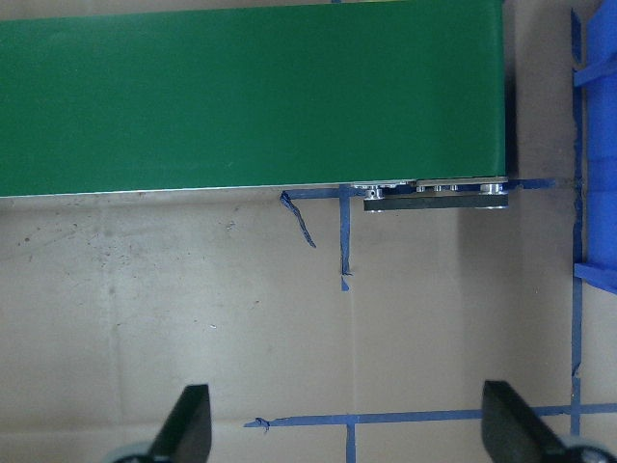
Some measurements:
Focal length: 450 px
the spot at pixel (114, 273) camera distance - 47.0 centimetres
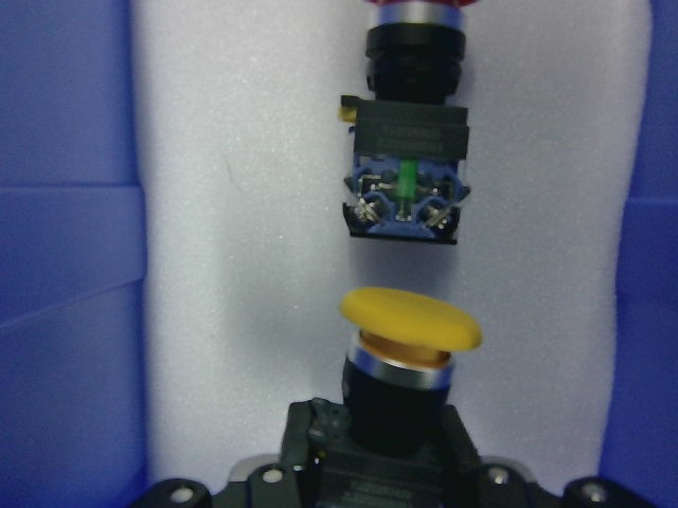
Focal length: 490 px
the spot at pixel (40, 373) camera distance - 12.5 centimetres
